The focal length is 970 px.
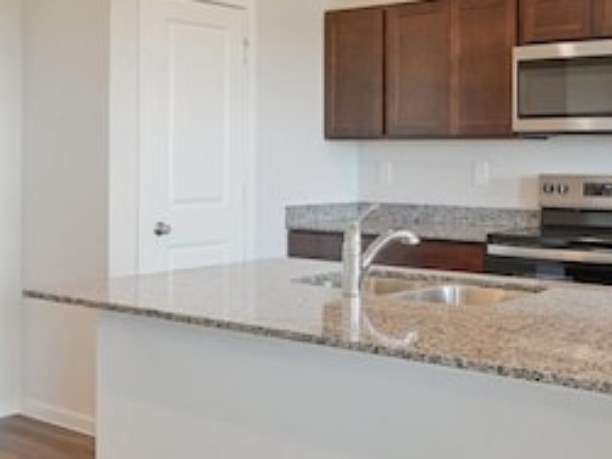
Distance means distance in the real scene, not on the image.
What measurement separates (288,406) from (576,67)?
256 cm

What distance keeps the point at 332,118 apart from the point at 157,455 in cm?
294

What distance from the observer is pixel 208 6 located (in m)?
4.66

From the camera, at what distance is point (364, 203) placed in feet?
18.3

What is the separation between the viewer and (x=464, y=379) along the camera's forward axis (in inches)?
78.7

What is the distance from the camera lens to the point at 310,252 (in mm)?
5048

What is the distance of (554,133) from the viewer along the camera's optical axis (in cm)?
436

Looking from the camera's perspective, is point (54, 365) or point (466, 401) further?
point (54, 365)

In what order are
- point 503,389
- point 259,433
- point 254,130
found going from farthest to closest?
point 254,130, point 259,433, point 503,389

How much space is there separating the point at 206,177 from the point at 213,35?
0.68 m

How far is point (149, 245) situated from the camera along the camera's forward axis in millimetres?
4432

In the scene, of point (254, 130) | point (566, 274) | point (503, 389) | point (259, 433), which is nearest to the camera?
point (503, 389)

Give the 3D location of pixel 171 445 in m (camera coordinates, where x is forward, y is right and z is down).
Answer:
(2.64, -0.35, 0.58)

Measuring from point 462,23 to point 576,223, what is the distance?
1.13 meters

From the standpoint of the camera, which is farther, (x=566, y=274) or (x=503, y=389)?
(x=566, y=274)

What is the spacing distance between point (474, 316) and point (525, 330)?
0.69 ft

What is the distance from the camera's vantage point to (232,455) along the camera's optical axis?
248 cm

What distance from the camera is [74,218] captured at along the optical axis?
441 cm

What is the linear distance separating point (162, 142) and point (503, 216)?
1.77m

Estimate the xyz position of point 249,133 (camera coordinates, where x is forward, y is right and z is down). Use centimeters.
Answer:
(491, -28, -49)

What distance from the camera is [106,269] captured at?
4.27m

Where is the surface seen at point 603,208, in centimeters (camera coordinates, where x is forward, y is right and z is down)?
(452, 142, -10)

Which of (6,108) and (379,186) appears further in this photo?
(379,186)
